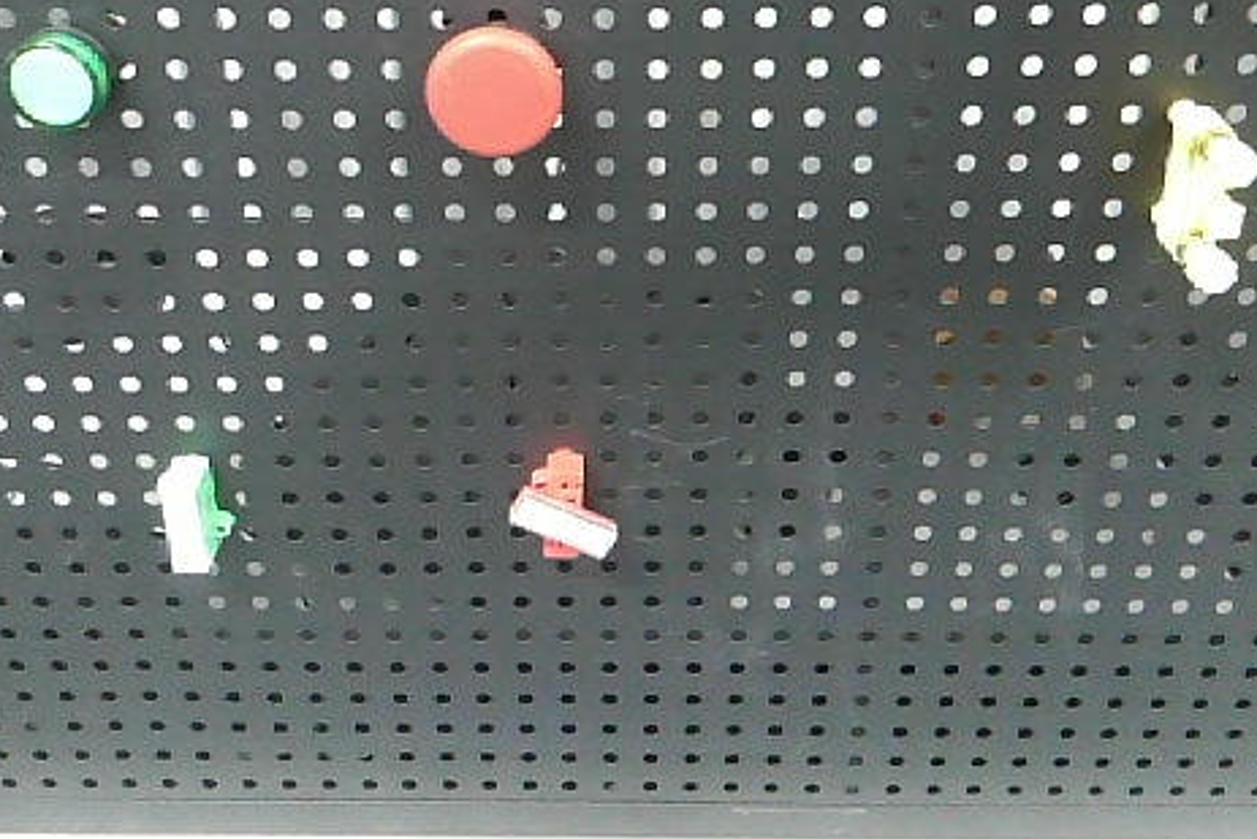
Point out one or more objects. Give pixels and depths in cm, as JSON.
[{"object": "green round push button", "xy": [58, 80], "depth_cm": 38.6}]
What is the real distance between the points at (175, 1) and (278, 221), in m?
0.073
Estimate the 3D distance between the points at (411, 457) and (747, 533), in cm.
12.1
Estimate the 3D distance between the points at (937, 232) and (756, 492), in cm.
11.4
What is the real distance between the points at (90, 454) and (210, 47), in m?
0.160
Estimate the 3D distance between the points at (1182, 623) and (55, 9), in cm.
43.7
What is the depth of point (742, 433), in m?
0.455
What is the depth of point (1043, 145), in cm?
40.8
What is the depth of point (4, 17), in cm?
39.2
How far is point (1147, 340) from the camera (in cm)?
44.1
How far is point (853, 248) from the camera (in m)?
0.422
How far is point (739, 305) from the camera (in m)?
0.433
